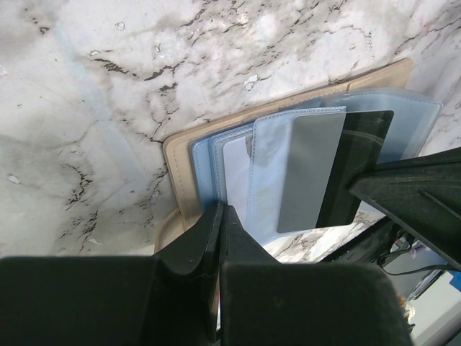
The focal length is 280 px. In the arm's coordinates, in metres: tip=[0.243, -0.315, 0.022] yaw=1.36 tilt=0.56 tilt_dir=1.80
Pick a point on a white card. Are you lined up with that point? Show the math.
White card: pixel (235, 174)
Where the gripper would land: (212, 201)
Error right in the image ~ 0.010 m
Error up in the image ~ 0.021 m
Image right, in the arm's axes = (cos(yaw), sin(yaw)) = (cos(1.36), sin(1.36)) = (0.209, 0.978)
Image up, in the arm's axes = (-sin(yaw), cos(yaw)) = (-0.978, 0.209)
Move = error right * image right + error up * image up = 0.010 * (0.209, 0.978) + 0.021 * (-0.978, 0.209) = (-0.018, 0.014) m
Goal = tip + move = (0.243, -0.315) + (-0.018, 0.014) = (0.225, -0.301) m
Length of the move = sqrt((-0.018)**2 + 0.014**2) = 0.023 m
Lined up (within 0.02 m)? 0.023 >= 0.02, so no
